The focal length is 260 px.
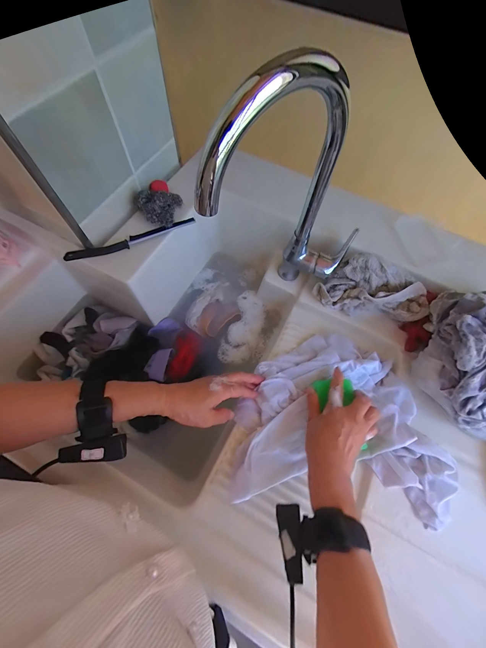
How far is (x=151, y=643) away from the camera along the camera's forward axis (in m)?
0.162

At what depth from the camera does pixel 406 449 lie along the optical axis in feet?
1.234

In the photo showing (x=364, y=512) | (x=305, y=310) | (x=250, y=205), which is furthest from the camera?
(x=250, y=205)

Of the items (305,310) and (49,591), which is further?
(305,310)

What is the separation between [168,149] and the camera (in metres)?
0.449

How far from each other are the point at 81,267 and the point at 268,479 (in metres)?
0.434

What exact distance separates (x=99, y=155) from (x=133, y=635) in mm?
471

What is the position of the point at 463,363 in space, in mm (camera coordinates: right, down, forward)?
(297, 54, 348)

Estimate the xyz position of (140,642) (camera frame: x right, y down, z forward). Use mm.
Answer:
(-63, 194, 157)

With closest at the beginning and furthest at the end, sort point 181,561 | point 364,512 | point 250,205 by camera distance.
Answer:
point 181,561
point 364,512
point 250,205

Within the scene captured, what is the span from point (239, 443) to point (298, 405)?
10.7 centimetres

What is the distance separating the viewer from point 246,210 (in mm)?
557

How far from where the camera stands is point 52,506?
0.202 meters

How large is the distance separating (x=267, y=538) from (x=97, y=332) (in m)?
0.460

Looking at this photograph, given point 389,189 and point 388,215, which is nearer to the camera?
point 388,215

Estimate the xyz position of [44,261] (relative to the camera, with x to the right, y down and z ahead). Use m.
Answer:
(-0.347, -0.110, 0.452)

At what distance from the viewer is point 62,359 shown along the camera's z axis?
0.504 metres

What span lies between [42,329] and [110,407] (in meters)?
0.316

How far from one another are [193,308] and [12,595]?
1.493ft

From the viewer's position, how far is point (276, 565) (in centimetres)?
32.5

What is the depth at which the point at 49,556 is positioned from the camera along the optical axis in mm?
169

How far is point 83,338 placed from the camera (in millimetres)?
534

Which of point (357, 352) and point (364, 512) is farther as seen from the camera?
point (357, 352)
